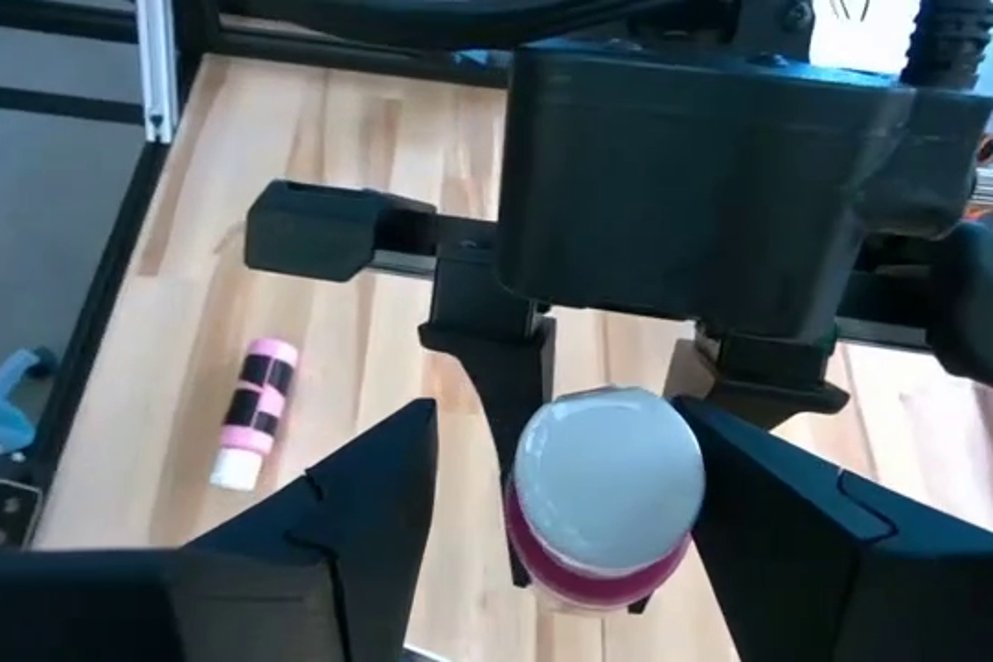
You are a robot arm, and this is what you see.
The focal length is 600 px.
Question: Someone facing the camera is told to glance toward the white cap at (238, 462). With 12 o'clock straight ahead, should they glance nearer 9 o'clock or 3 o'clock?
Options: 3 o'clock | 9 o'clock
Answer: 3 o'clock

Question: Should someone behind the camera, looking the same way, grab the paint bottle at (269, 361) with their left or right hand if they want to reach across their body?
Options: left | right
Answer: right

